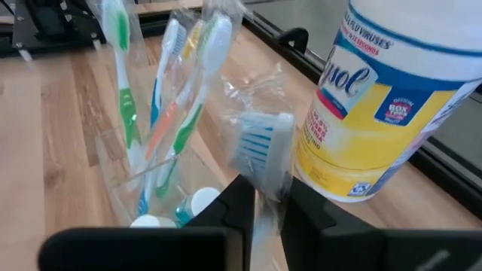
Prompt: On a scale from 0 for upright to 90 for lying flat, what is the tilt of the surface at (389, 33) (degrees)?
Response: About 7 deg.

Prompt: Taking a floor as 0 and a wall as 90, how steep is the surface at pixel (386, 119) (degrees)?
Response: About 90 deg.

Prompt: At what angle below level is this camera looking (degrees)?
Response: About 46 deg.

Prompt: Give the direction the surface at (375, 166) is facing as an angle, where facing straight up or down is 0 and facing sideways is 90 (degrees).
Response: About 89 deg.

